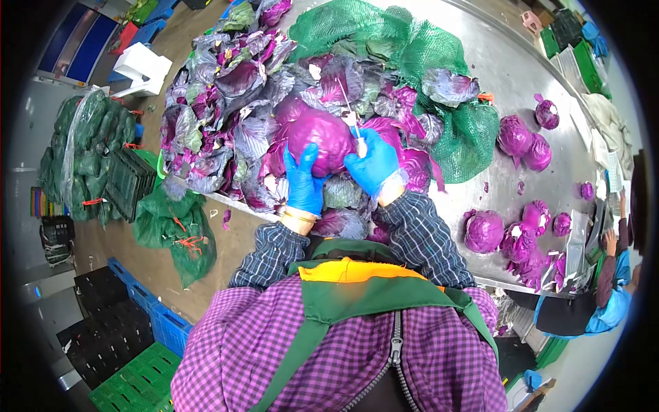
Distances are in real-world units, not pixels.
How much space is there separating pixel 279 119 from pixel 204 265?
4.081 feet

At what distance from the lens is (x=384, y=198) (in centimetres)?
29.2

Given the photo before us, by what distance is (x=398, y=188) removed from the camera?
0.931 ft

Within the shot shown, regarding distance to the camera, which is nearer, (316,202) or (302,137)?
(302,137)

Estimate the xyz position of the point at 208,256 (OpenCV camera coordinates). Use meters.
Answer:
(-0.864, 0.388, 1.335)

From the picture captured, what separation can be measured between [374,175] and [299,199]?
127mm

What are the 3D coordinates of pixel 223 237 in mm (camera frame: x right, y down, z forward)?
(-766, 254, 1422)

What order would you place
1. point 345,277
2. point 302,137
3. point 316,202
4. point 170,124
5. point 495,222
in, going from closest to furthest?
point 345,277
point 302,137
point 316,202
point 495,222
point 170,124

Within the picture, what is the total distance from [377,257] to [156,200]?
4.509 feet

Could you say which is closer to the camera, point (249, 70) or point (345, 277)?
point (345, 277)

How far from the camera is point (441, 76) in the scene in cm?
42.9

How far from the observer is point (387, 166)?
29.7cm

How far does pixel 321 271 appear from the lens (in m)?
0.252

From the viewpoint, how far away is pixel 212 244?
1.409 m

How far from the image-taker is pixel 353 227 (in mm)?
506

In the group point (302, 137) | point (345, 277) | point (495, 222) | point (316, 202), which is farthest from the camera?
point (495, 222)

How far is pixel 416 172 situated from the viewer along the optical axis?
1.577 feet

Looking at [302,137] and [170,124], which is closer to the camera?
[302,137]

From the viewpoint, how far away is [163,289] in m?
1.483

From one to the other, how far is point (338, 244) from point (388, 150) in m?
0.207

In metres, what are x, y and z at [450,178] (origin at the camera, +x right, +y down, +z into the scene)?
(0.303, -0.060, 0.450)

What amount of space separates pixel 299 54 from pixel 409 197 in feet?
1.462

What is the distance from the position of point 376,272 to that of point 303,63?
55.2 centimetres
